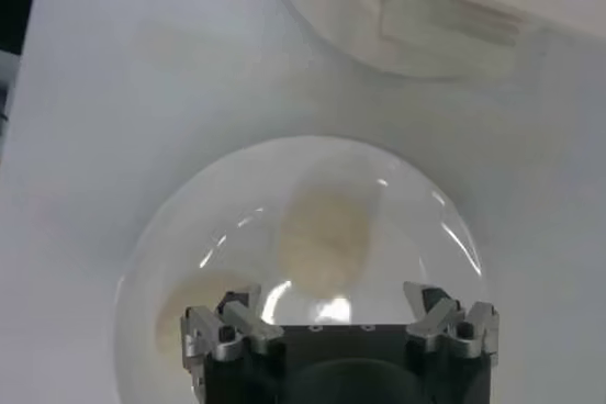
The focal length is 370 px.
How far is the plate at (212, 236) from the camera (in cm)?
29.5
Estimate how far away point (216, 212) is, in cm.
28.8
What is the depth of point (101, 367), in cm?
27.8
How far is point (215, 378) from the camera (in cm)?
13.5
